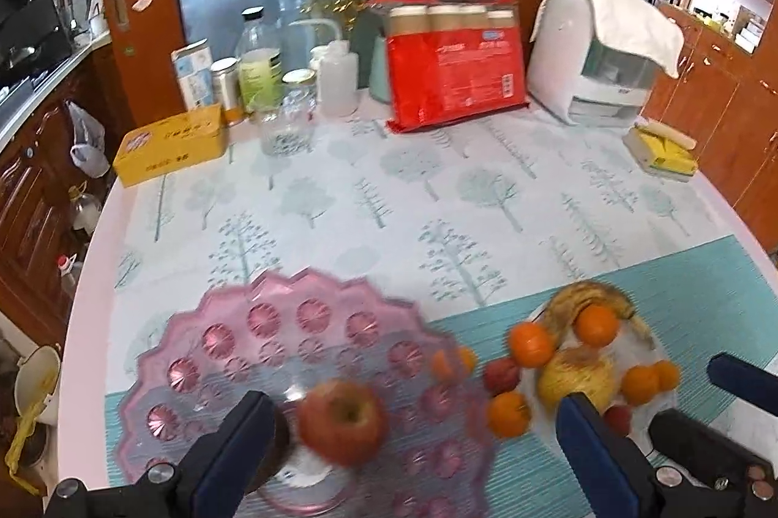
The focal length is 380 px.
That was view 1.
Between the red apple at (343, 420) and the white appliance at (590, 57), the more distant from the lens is the white appliance.
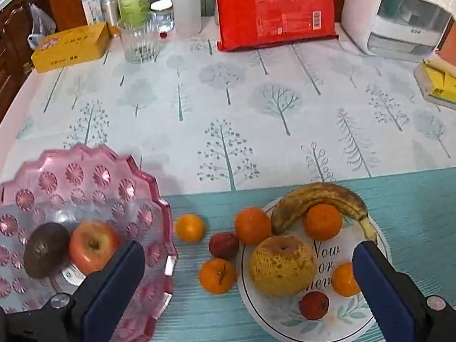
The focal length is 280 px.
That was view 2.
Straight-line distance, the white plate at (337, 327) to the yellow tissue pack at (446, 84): 551 mm.
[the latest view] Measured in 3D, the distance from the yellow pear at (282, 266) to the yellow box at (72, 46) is 598 mm.
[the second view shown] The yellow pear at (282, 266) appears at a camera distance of 260 mm.
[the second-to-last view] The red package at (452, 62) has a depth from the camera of 499 mm.
